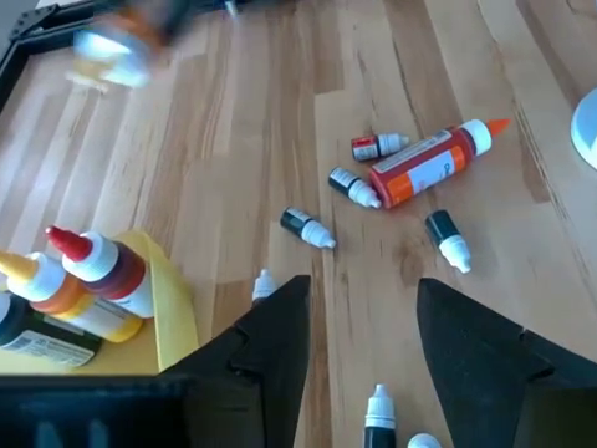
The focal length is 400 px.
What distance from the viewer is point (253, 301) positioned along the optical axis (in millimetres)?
310

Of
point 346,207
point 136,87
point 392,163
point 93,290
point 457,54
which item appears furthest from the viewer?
point 136,87

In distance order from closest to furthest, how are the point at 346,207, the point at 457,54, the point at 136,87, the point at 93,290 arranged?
1. the point at 93,290
2. the point at 346,207
3. the point at 457,54
4. the point at 136,87

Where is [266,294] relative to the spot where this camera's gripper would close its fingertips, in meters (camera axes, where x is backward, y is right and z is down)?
(-0.189, -0.043, 0.031)

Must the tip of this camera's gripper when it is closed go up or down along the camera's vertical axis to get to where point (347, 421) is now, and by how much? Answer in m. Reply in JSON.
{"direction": "down", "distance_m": 0.104}

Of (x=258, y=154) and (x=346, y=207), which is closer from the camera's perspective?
(x=346, y=207)

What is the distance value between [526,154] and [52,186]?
0.467 meters

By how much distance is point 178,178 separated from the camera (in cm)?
40.6

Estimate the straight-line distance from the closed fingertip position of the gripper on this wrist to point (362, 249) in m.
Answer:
0.203

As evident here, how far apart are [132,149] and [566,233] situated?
1.367ft

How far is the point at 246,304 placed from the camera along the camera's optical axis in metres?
0.314

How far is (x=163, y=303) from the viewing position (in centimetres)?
27.8

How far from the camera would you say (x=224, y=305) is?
31.9cm

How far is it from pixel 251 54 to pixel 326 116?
0.498ft

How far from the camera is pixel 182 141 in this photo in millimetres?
432

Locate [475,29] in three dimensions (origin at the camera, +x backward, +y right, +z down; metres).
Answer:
(-0.401, 0.183, -0.201)

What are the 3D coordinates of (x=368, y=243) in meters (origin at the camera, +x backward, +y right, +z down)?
(-0.310, 0.055, 0.015)

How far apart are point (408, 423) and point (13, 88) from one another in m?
0.644

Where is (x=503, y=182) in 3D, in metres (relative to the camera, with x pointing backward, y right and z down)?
(-0.303, 0.161, -0.033)

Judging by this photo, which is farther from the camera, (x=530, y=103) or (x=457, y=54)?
(x=457, y=54)

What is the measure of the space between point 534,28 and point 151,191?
0.411 meters

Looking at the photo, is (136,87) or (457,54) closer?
(457,54)

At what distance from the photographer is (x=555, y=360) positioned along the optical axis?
2.35 inches

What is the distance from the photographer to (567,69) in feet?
1.122

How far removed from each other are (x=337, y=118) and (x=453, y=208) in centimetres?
14.7

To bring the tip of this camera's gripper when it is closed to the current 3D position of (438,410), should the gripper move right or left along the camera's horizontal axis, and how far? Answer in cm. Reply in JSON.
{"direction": "right", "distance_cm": 6.6}

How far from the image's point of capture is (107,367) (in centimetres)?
31.8
